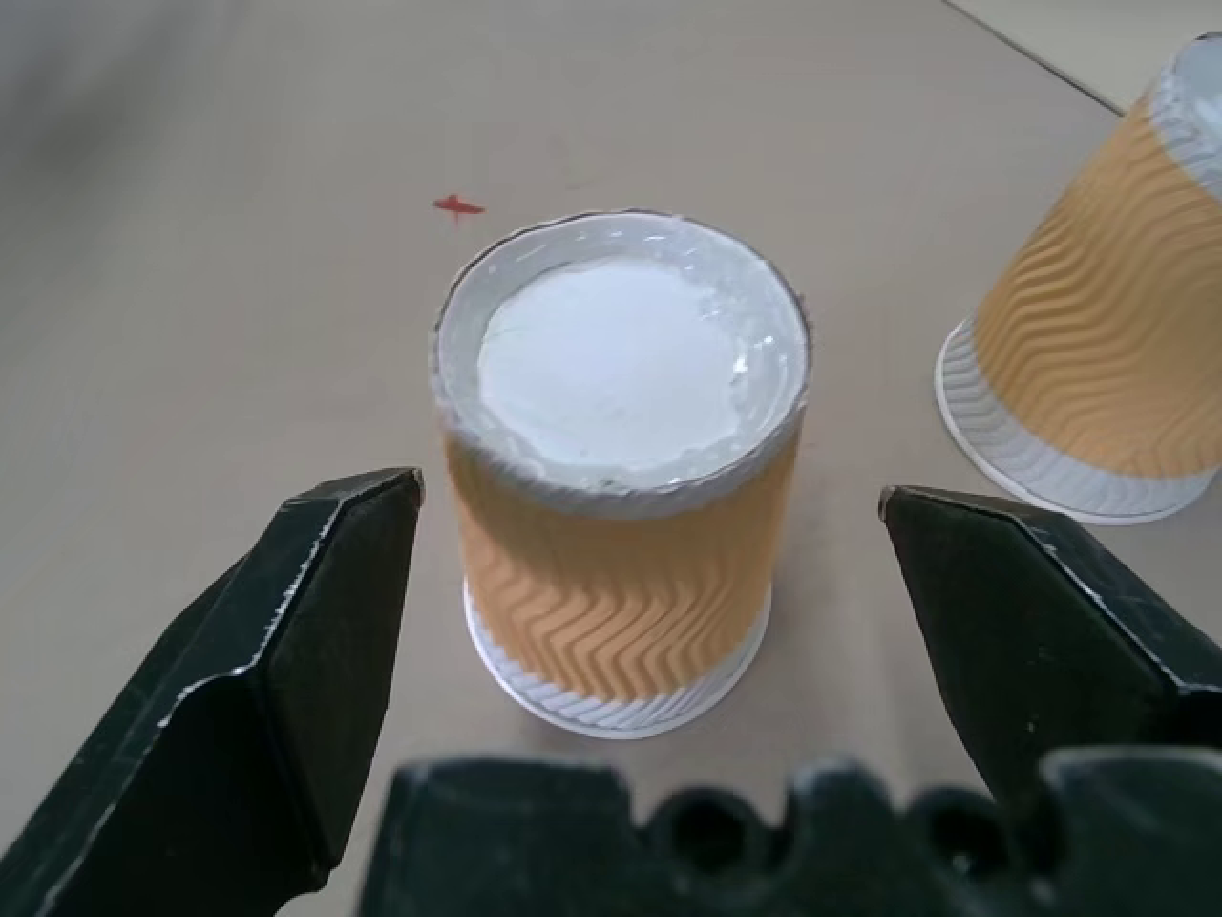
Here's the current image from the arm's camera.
The photo places the cup at a depth of 0.10 metres.
The true width of the cup is 0.06 metres.
